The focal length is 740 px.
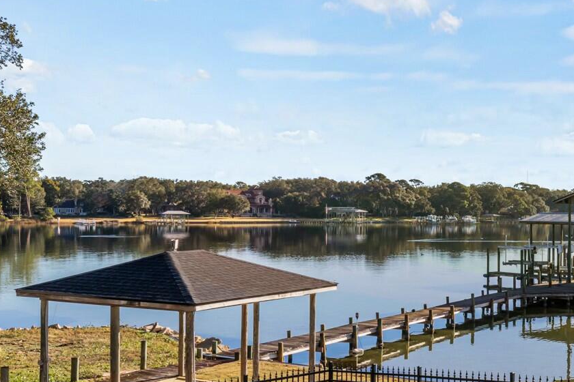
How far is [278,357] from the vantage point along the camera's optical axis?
81.4 ft

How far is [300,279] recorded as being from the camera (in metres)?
17.3

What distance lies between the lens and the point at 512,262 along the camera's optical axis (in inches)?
1697

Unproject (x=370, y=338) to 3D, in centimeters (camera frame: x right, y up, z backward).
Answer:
(367, -643, -3155)

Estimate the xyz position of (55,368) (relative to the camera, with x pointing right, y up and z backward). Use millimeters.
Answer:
(-6205, -4897, -21399)

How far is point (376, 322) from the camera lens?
99.4ft

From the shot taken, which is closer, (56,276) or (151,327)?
(151,327)

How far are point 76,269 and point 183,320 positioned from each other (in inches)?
1915

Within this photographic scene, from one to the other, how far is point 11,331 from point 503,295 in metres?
23.6

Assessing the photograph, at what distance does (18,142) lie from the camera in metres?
24.3

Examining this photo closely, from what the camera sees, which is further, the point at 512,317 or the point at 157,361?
the point at 512,317

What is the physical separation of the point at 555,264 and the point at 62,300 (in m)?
36.8

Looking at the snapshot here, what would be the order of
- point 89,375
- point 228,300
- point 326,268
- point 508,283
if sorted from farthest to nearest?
point 326,268, point 508,283, point 89,375, point 228,300

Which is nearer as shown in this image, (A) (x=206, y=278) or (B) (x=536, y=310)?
(A) (x=206, y=278)

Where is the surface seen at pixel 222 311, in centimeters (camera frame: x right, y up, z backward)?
(-344, -677, -4208)

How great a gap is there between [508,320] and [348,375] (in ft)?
55.5

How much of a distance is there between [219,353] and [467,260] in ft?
170

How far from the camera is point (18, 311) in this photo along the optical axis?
1720 inches

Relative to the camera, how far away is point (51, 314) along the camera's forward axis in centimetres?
4138

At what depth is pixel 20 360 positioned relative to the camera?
22858mm

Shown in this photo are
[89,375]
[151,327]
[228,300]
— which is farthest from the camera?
[151,327]

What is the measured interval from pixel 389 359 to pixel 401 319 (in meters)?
4.69

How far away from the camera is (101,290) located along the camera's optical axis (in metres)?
15.4
